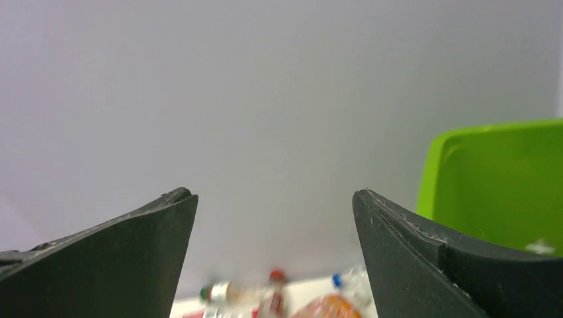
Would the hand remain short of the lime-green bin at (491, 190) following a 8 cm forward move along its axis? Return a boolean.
True
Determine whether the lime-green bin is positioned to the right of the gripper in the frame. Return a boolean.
True
